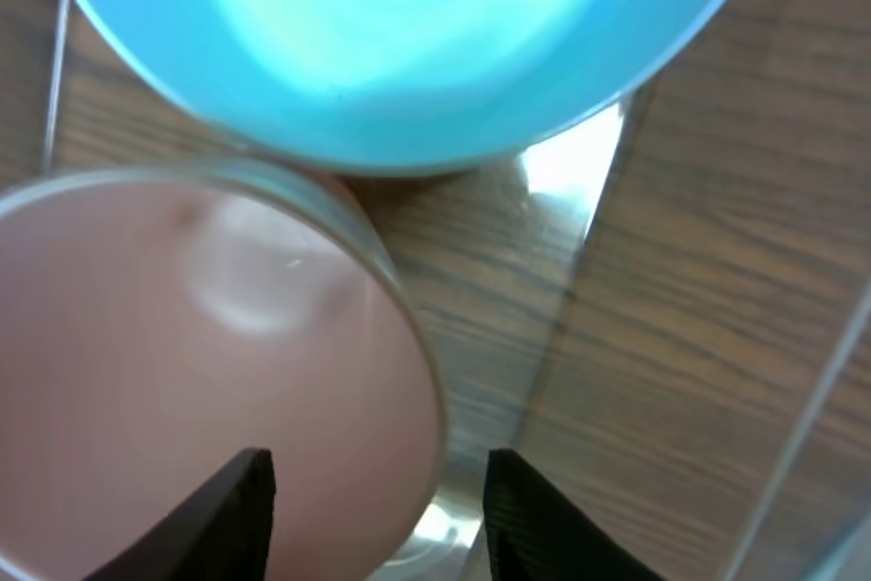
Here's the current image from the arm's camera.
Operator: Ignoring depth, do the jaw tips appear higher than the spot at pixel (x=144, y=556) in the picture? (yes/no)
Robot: Yes.
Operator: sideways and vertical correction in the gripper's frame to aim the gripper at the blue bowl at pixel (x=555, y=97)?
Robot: Right 1.3in, then up 2.5in.
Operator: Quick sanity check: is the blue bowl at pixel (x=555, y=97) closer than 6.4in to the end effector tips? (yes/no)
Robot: Yes.
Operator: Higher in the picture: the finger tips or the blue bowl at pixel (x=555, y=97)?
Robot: The blue bowl at pixel (x=555, y=97).
